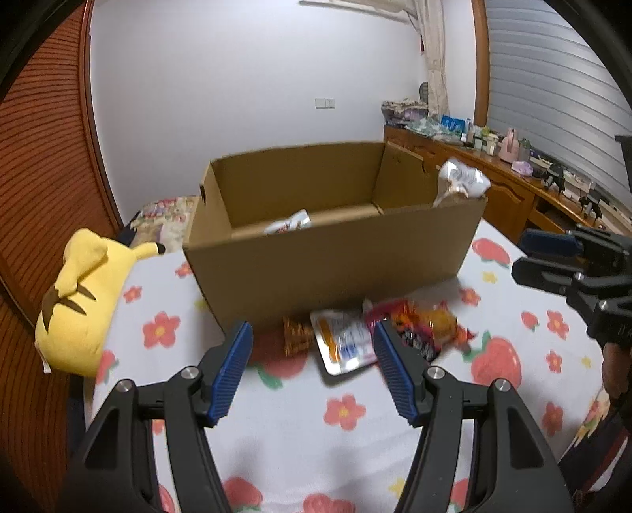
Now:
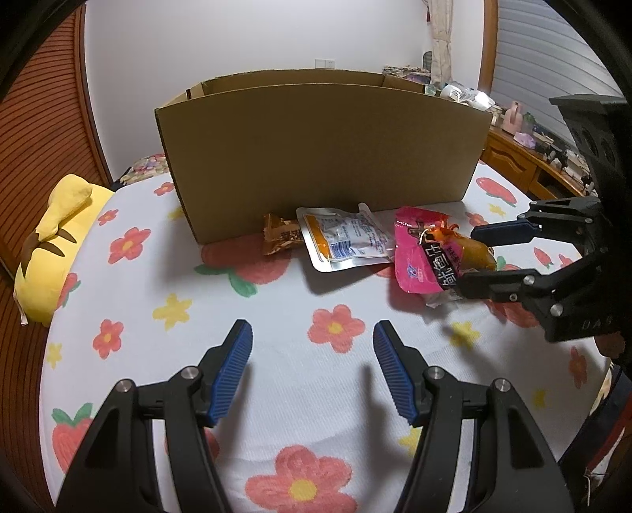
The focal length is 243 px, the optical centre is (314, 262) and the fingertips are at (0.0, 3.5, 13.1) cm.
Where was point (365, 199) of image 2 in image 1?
[369, 293]
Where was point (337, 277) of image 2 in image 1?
[345, 374]
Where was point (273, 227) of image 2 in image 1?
[292, 331]
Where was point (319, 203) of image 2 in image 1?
[329, 304]
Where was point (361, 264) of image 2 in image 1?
[364, 364]
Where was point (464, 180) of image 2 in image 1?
[458, 261]
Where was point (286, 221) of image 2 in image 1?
[302, 326]
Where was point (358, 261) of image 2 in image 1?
[361, 359]
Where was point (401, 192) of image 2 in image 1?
[402, 280]
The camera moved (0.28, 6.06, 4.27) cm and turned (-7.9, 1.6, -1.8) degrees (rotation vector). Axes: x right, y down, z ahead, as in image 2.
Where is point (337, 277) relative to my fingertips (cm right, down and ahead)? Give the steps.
Match in image 1: (345, 374)
Lens distortion: too large to triangulate
Depth by eye ≈ 17.7 cm
Right of the camera = (x - centre x) × depth / focal length = (337 - 314) × 17.7 / 243 = 1.7 cm
Down from the camera = (y - centre y) × depth / focal length = (277 - 262) × 17.7 / 243 = 1.1 cm
From the fingertips = (right, down, depth) - fingertips = (1.7, 1.1, 17.7) - (0.0, 3.5, 13.1) = (1.7, -2.4, 4.6) cm
Would closing now pinch that exact spot? no
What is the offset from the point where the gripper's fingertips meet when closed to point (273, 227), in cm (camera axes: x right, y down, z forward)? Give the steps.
Match in image 1: (292, 331)
Lens distortion: small
Corrected for the turn = (292, 331) rotated by (7.9, -1.6, 1.8) degrees = (284, 295)
Parallax in y = 295 - 227 = 68 px
Pixels from centre = 295 - 262 = 33 px
Depth = (focal length × move down - pixels from centre × move ahead) / parallax = (243 × 6.06 - 33 × 4.27) / 68 = (1472.58 - 140.91) / 68 = 1331.67 / 68 = 19.6 cm
Right of the camera = (x - centre x) × depth / focal length = (273 - 314) × 19.6 / 243 = -3.3 cm
Down from the camera = (y - centre y) × depth / focal length = (227 - 262) × 19.6 / 243 = -2.8 cm
From the fingertips = (right, down, depth) - fingertips = (-3.3, -2.8, 19.6) - (0.0, 3.5, 13.1) = (-3.3, -6.3, 6.5) cm
Would closing now pinch that exact spot? no
